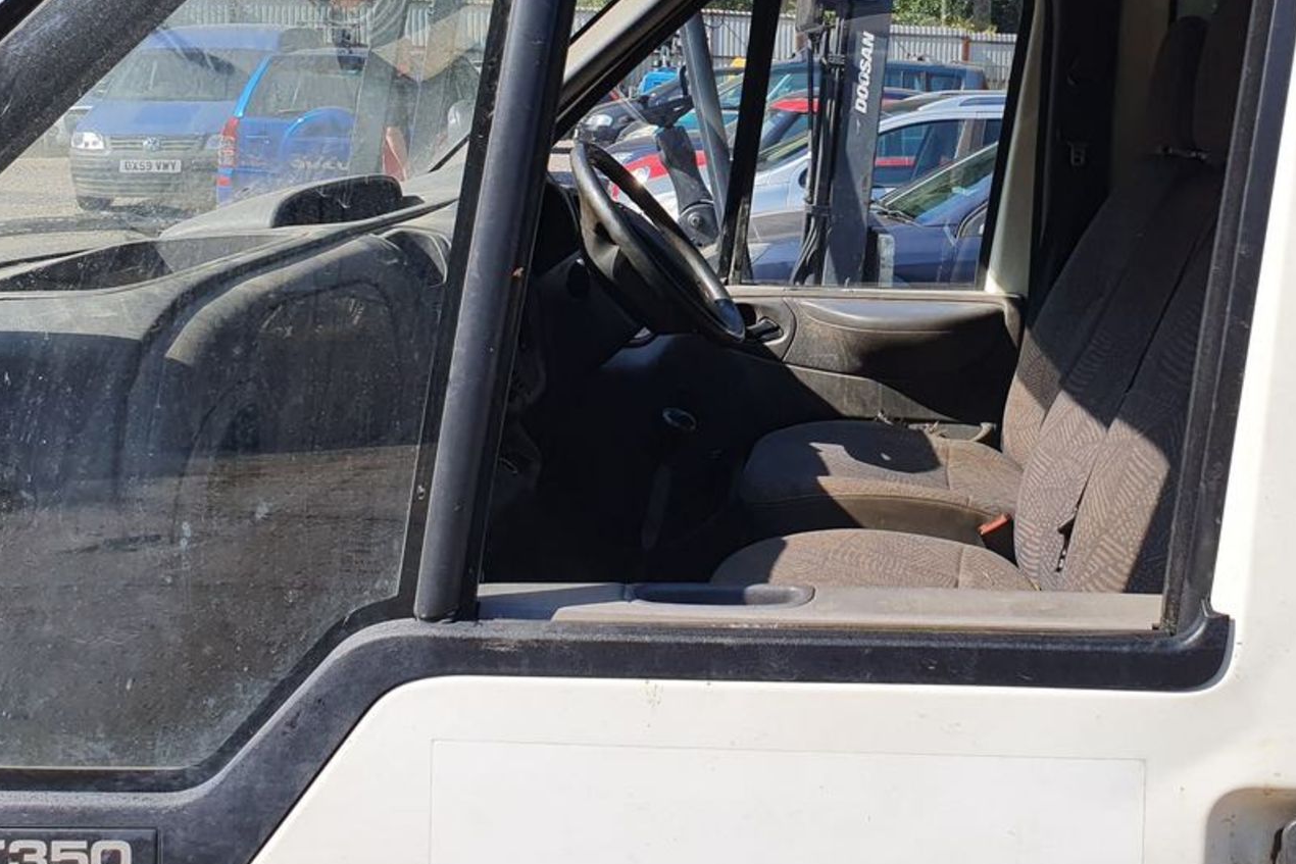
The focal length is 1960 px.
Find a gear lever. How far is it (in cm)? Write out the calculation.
Pixel: (663, 470)
Edge pixels: (644, 552), (680, 407)
Apparent size = √((680 − 644)² + (552 − 407)²) = 149 px
True size ≈ 20.6 cm
Depth = focal length × true size / apparent size = 1960 × 20.6 / 149 = 271.0 cm
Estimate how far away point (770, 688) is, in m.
1.361
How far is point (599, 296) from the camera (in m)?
2.684
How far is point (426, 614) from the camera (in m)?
1.386
